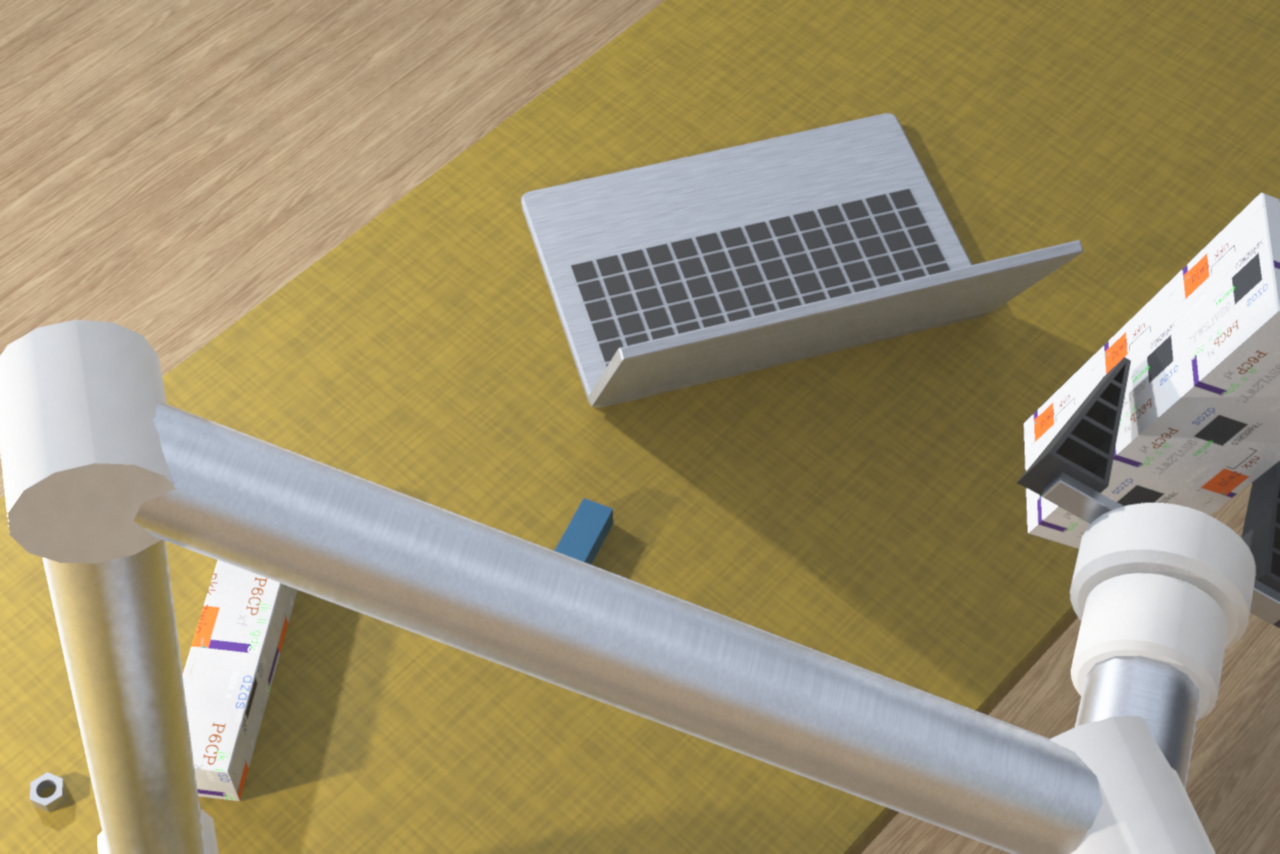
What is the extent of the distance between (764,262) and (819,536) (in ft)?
0.759

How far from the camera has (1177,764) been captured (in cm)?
79.5

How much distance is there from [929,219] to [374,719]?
0.556m

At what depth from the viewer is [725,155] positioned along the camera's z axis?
1486mm

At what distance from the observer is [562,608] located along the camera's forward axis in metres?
0.738

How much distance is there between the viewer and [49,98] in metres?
2.481

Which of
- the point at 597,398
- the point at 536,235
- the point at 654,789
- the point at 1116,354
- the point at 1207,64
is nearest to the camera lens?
the point at 1116,354

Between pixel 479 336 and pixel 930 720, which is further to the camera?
pixel 479 336

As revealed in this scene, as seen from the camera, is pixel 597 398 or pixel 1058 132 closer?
pixel 597 398

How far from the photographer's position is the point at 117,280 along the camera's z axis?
2303mm

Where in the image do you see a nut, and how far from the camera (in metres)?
[44, 784], 1.193 metres

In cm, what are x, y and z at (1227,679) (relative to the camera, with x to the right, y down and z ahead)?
(59.7, 25.7, 198.0)

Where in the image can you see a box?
[233,674]

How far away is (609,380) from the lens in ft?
4.084

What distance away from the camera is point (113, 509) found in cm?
71.6

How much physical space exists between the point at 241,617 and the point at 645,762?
268 mm

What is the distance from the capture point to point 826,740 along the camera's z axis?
753 mm

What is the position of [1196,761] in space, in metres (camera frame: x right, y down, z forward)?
(0.550, 0.331, 1.927)

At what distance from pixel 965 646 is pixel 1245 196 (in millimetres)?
459
